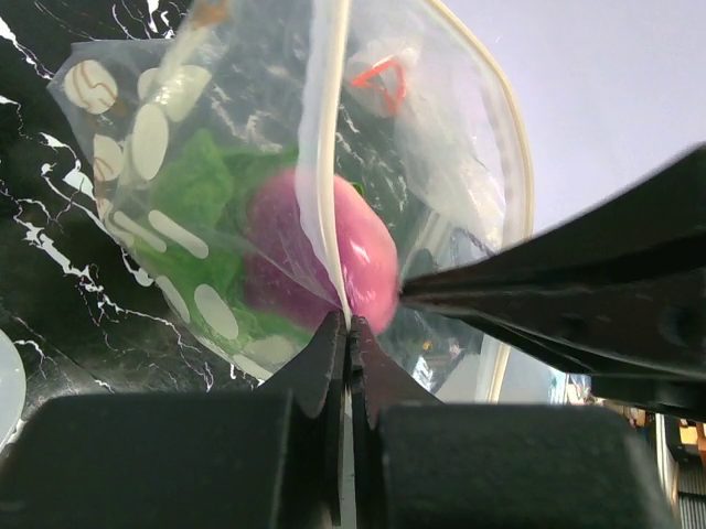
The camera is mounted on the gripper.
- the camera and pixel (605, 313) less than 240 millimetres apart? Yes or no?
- Yes.
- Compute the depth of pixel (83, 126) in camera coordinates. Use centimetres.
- 30.1 centimetres.
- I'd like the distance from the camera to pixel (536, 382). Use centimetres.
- 83.3 centimetres.
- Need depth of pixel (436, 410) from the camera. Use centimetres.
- 3.3 centimetres.
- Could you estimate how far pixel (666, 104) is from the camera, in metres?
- 0.524 metres.
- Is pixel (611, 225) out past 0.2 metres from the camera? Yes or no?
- No.
